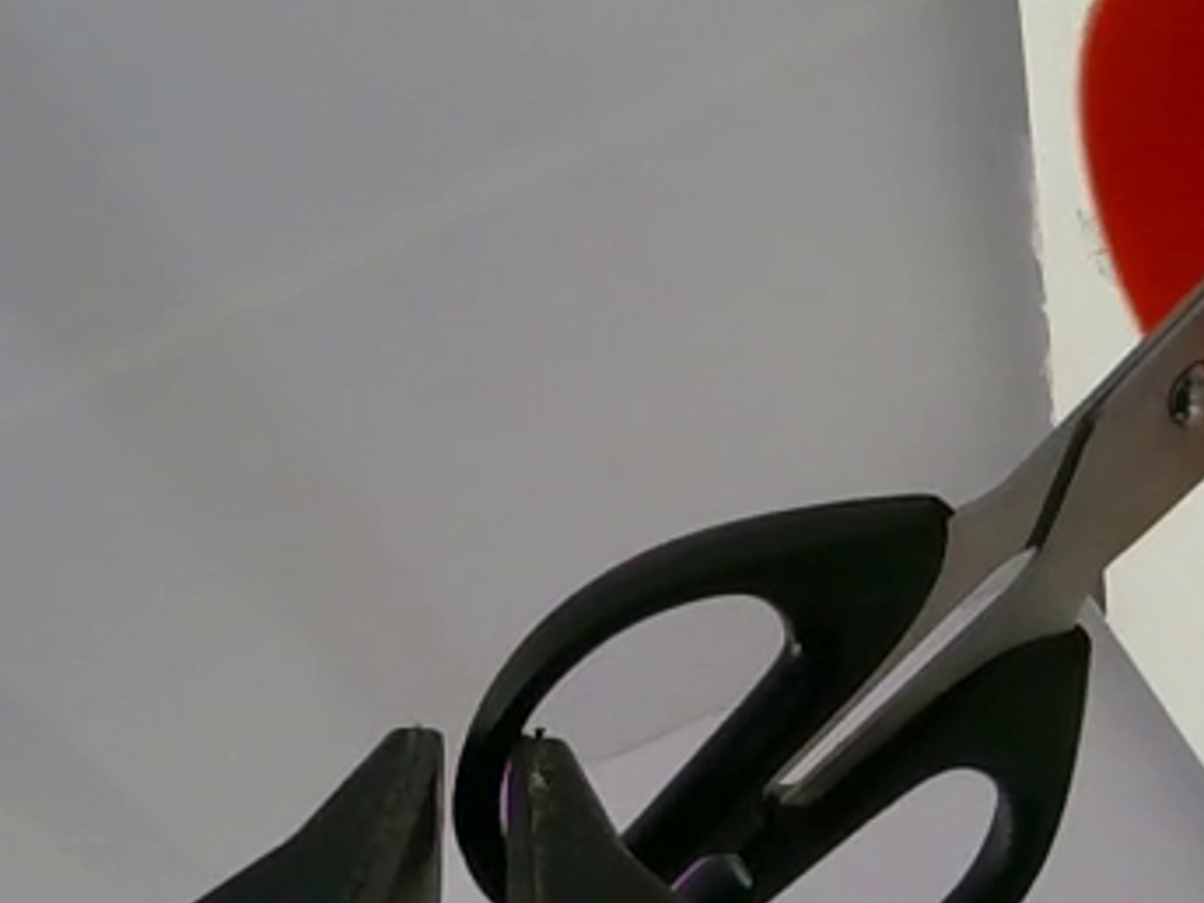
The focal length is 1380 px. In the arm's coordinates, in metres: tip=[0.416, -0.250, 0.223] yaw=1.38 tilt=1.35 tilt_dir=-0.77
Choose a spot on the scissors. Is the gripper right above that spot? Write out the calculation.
Scissors: pixel (866, 579)
Going straight down, the gripper lands at: (813, 632)
Gap right in the picture ~ -0.002 m
Gap up in the picture ~ -0.004 m
Picture right, in the arm's axes = (cos(yaw), sin(yaw)) = (cos(1.38), sin(1.38)) = (0.190, 0.982)
Picture up, in the arm's axes = (-sin(yaw), cos(yaw)) = (-0.982, 0.190)
Move = gap right * picture right + gap up * picture up = -0.002 * (0.190, 0.982) + (-0.004) * (-0.982, 0.190) = (0.004, -0.003) m
Goal = tip + move = (0.416, -0.250) + (0.004, -0.003) = (0.420, -0.253) m
Length of the move = sqrt(0.004**2 + (-0.003)**2) = 0.005 m
Lined up (within 0.02 m)? 0.005 < 0.02, so yes
